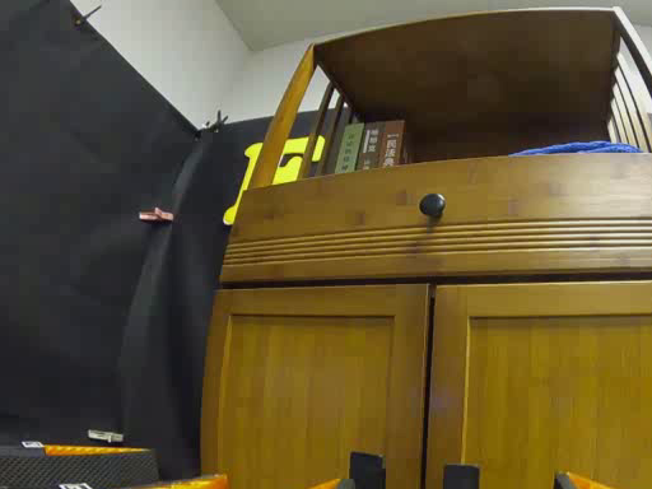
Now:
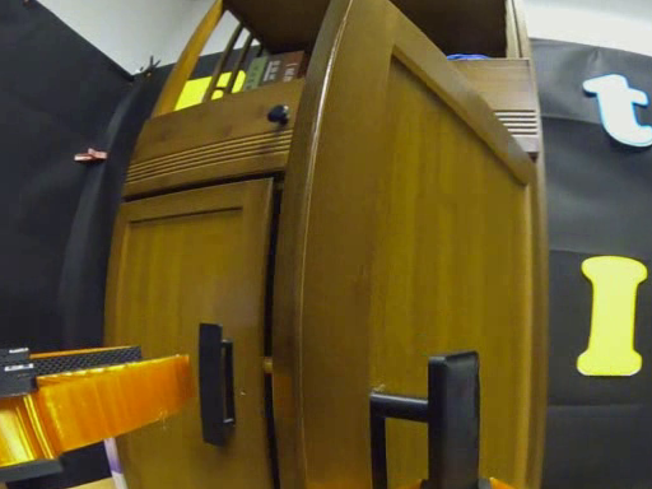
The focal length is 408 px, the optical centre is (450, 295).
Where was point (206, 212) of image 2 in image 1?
[344, 315]
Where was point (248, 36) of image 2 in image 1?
[339, 97]
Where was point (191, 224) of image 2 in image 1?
[323, 327]
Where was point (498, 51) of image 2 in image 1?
[605, 128]
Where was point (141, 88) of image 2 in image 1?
[209, 146]
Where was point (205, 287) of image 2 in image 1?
[344, 403]
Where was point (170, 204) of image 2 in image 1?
[290, 299]
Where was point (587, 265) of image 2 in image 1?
out of view
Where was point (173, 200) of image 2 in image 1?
[295, 295]
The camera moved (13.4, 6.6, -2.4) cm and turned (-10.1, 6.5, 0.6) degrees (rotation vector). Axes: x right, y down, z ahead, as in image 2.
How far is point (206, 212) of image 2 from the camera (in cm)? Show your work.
Match in image 1: (344, 315)
Lens distortion: too large to triangulate
Estimated depth ~ 41.4 cm
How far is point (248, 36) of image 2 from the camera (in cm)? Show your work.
Match in image 1: (339, 97)
Lens distortion: too large to triangulate
Estimated depth ~ 69.1 cm
